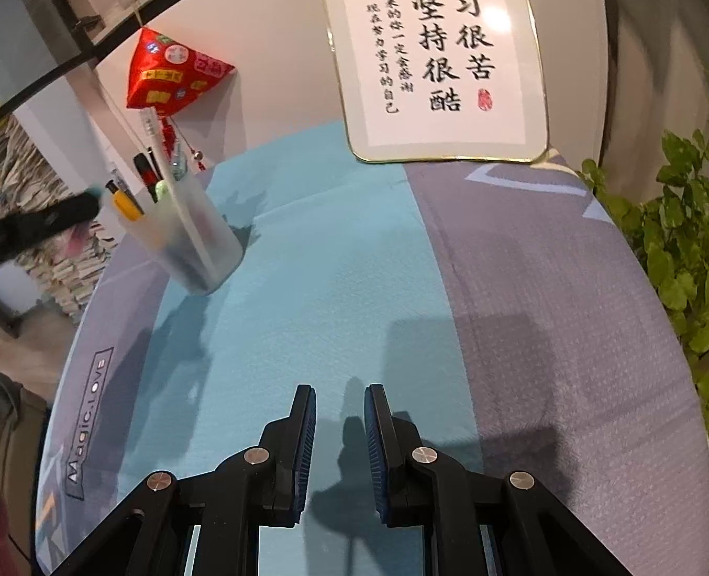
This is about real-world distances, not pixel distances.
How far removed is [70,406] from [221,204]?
0.969 ft

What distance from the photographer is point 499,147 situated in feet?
0.822

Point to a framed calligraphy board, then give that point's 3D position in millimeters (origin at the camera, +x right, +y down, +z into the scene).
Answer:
(438, 52), at (77, -212, 226)

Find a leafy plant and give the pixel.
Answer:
(699,245)

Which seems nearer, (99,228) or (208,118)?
(208,118)

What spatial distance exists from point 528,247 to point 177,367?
0.274 m

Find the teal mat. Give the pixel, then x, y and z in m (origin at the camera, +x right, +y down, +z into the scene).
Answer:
(322,266), at (-0.024, -0.016, 0.240)

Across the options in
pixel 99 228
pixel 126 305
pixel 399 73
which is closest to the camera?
pixel 399 73

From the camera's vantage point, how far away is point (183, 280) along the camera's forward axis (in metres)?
0.248

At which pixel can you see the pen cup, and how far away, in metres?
[197, 238], 0.230 metres

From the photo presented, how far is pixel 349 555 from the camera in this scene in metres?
0.116

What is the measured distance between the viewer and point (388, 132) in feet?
0.926

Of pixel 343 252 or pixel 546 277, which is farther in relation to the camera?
pixel 343 252

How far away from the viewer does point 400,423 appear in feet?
0.312

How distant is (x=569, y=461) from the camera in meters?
0.114

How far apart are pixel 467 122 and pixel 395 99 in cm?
6.9

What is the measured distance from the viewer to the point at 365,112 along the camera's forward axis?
279mm

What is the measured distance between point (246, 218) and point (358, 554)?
303 millimetres

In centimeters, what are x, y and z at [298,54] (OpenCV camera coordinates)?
(-9.6, -43.5, 47.6)

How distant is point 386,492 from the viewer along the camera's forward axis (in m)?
0.068

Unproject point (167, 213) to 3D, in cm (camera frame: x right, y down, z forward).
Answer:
(-13.5, -5.7, 20.3)
